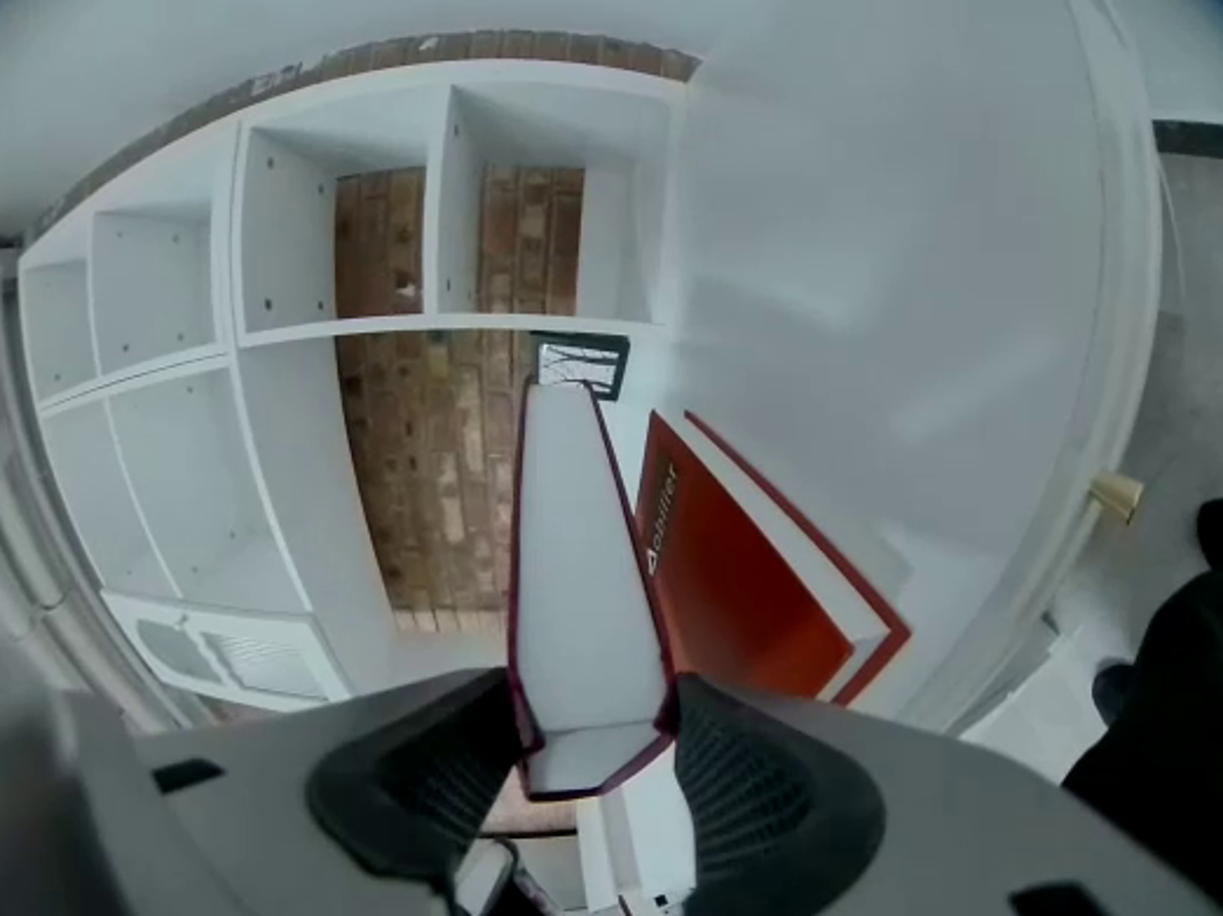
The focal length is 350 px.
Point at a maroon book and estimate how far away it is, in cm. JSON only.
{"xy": [586, 537], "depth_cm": 11.8}
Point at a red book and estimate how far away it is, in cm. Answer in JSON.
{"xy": [757, 572], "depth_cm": 15.2}
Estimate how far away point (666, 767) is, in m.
0.356
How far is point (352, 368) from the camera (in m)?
0.583
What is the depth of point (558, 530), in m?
0.119
